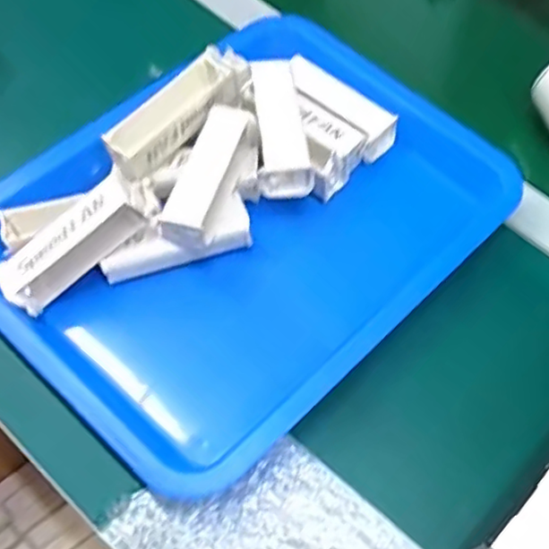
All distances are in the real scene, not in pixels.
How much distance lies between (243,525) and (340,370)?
0.11 metres

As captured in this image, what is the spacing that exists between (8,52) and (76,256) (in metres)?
0.59

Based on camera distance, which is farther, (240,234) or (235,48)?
(235,48)

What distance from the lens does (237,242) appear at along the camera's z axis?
17.09 inches

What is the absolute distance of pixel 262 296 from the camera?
482mm

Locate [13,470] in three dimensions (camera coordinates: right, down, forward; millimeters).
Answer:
(-430, 328, 1027)

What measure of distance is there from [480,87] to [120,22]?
587mm

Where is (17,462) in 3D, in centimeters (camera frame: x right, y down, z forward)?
(-42.4, 31.5, 102.7)

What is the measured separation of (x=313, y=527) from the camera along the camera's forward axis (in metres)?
0.34

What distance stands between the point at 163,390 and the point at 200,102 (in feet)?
0.69

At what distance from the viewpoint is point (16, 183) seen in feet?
1.46

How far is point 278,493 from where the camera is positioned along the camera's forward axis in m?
0.35

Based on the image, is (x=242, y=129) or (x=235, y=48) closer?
(x=242, y=129)

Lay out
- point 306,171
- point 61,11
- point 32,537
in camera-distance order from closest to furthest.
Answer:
1. point 306,171
2. point 61,11
3. point 32,537

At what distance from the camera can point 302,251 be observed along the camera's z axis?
0.48 metres

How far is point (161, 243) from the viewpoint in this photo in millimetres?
421

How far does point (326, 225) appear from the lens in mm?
482

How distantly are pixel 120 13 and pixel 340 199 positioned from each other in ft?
1.91

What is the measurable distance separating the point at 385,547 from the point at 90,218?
0.27 meters

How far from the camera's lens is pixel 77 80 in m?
0.93

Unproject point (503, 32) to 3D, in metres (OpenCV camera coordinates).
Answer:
(0.397, -0.411, 1.081)

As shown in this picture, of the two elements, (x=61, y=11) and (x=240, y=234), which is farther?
(x=61, y=11)

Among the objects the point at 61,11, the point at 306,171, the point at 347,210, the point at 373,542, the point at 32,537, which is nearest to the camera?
the point at 373,542
